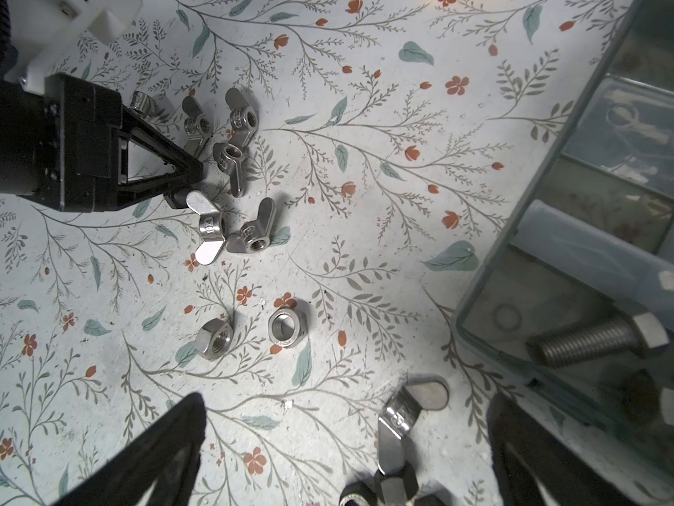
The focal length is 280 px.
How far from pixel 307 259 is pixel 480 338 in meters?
0.12

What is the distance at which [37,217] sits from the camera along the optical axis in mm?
311

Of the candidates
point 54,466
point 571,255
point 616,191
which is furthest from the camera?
point 54,466

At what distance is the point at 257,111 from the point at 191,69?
104 mm

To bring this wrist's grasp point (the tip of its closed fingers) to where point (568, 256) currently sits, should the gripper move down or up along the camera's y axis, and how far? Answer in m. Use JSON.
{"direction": "up", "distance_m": 0.047}

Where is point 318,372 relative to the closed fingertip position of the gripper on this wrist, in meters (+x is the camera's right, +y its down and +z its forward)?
(-0.015, 0.027, 0.098)

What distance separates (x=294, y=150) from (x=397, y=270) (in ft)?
0.42

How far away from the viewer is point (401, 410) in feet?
0.52

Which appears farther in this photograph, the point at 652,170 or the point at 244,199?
the point at 244,199

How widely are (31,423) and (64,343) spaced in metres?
0.06

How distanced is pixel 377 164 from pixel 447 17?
0.13 meters

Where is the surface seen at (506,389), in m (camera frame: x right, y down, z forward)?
(0.097, 0.073, 0.161)

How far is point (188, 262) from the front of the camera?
243 millimetres

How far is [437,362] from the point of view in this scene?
174 mm

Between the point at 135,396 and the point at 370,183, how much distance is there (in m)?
0.24

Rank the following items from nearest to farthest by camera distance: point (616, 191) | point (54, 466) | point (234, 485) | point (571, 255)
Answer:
point (571, 255) < point (616, 191) < point (234, 485) < point (54, 466)

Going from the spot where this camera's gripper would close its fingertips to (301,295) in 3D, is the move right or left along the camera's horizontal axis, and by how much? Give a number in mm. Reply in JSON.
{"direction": "left", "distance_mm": 28}

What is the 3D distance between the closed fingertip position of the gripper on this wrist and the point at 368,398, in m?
0.10

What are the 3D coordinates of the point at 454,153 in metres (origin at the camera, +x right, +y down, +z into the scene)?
(0.084, -0.067, 0.199)

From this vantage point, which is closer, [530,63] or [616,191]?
[616,191]

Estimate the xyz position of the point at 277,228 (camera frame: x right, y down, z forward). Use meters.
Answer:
(-0.047, -0.019, 0.226)

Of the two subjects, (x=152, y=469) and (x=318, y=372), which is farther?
(x=318, y=372)

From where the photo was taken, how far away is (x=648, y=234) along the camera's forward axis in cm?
15.6

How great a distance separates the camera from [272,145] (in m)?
0.24

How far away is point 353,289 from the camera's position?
0.652 feet

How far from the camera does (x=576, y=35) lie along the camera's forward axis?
19.2 cm

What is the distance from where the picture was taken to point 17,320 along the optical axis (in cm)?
28.5
